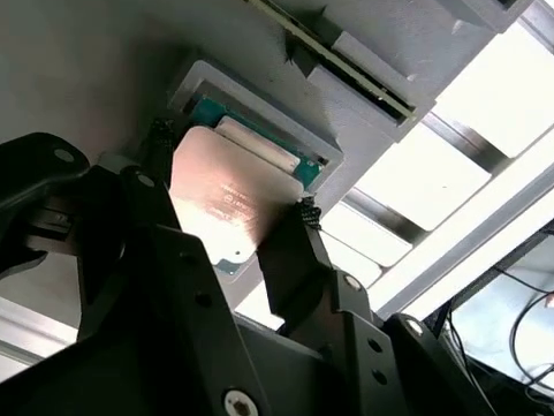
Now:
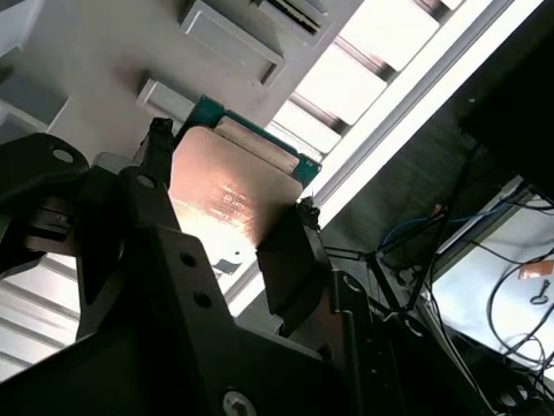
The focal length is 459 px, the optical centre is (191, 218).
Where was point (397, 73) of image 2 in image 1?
[509, 160]
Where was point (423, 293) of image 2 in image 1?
[443, 325]
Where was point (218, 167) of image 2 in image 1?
moved
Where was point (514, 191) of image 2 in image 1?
[551, 220]
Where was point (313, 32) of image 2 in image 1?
[400, 119]
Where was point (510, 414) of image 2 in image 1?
out of view
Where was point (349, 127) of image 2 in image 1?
[425, 233]
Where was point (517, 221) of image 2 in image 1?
[546, 248]
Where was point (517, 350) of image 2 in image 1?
[541, 381]
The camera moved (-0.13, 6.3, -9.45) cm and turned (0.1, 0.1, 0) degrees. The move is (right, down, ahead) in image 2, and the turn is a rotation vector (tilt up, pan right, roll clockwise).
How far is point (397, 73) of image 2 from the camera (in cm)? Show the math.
Same point in image 1: (509, 160)
Lens distortion: small
Without the rotation = (509, 160) rotated by (-0.1, -0.1, 0) degrees = (508, 161)
Parallax in x = 508 − 397 = 111 px
Pixels from centre = 508 − 191 = 317 px
Depth = (focal length × move right − pixels from centre × move ahead) ÷ parallax = (459 × (-0.13) − 317 × (-9.45)) ÷ 111 = (-59.67 − (-2995.65)) ÷ 111 = 2935.98 ÷ 111 = 26.5 cm
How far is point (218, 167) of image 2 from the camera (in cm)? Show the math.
Same point in image 1: it moved, so can't triangulate
Depth by eye ≈ 14.5 cm
